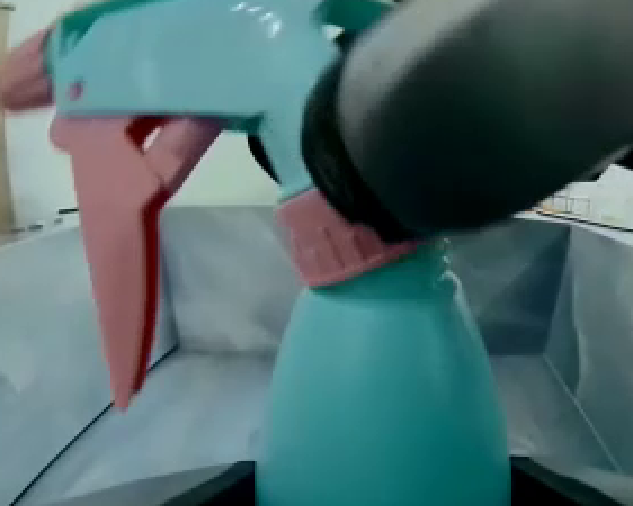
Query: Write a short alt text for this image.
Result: A teal and pink spray bottle held up close by a gripper in front of a grey bin.
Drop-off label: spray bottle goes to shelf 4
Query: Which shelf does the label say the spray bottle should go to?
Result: Shelf 4
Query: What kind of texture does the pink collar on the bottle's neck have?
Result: Raised ridges
Query: camera to the point at column 600, row 385 distance pls
(Unit: inches) Number only.
Result: 6.4
Query: How far is it from the point at column 600, row 385 over to the point at column 548, row 426 in inches? Number only.
Result: 1.8
Query: Compare the point at column 521, row 360 with the spray bottle at column 384, row 491: which one is closer to the camera?
Result: spray bottle at column 384, row 491
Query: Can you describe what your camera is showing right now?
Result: A teal spray bottle with a pink trigger, collar and nozzle tip fills much of the view, with a dark rounded gripper finger against its neck. Behind it is a grey, open bin or box with flat sides. A pale wall is visible beyond the bin.
